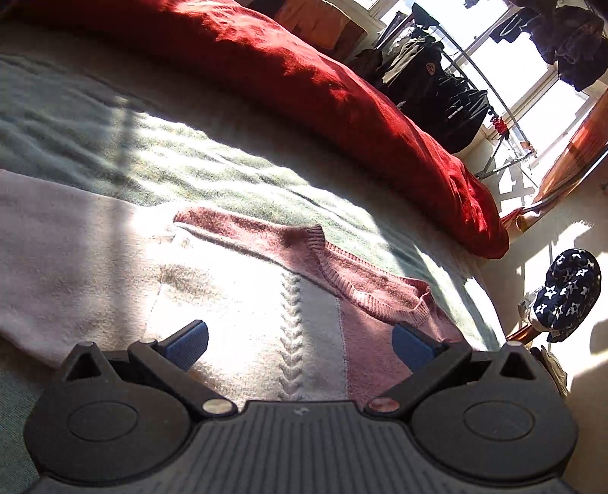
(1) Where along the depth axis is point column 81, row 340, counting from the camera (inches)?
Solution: 4.8in
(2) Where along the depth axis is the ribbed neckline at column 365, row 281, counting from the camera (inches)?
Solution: 13.1in
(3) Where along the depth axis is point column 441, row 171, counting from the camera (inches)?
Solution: 25.8in
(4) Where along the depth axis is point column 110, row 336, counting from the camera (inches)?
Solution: 5.3in
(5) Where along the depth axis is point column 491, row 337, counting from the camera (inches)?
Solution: 21.1in
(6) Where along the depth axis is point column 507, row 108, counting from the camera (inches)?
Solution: 53.6in
